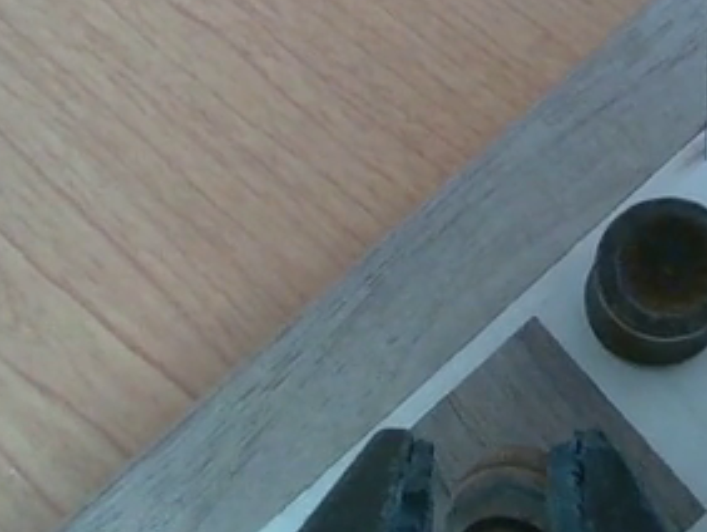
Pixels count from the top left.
Given the point at (x=512, y=186) and the rook at (x=663, y=279), return the one farther from the camera.

point at (x=512, y=186)

Given the point at (x=267, y=234) and the point at (x=407, y=289), return the one farther from the camera.

point at (x=267, y=234)

Given the point at (x=635, y=427) and the point at (x=279, y=181), return the one farther from the camera.

point at (x=279, y=181)

How far does the camera sit from the point at (x=655, y=86), in cm? Digits only.

12.4

Say the depth of the point at (x=580, y=410). Measure in cm. Digits only.

12.1

Report the point-to-point distance between the point at (x=655, y=86) and the rook at (x=663, y=279). Measure in cm. Digits only.

4.2

I'd like to know the distance between the point at (x=580, y=410) and the point at (x=407, y=289). Measure in cm. Digits only.

2.6

